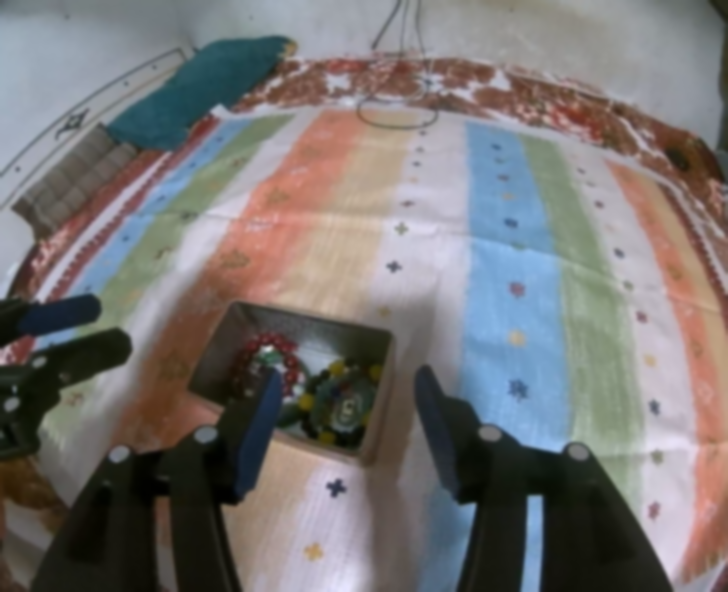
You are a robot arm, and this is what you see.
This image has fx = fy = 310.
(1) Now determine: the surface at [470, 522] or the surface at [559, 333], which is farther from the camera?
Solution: My answer is the surface at [559, 333].
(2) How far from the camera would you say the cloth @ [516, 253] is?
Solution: Estimated at 33.0 centimeters.
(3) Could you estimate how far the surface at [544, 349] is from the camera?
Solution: I'd say 26.6 centimeters.
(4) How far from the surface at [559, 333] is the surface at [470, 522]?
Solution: It's about 20.4 centimeters.
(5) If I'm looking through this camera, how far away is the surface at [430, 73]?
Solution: Around 70.4 centimeters.
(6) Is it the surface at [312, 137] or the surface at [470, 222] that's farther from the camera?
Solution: My answer is the surface at [312, 137].
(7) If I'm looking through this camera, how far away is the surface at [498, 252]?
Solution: 33.1 centimeters or so.
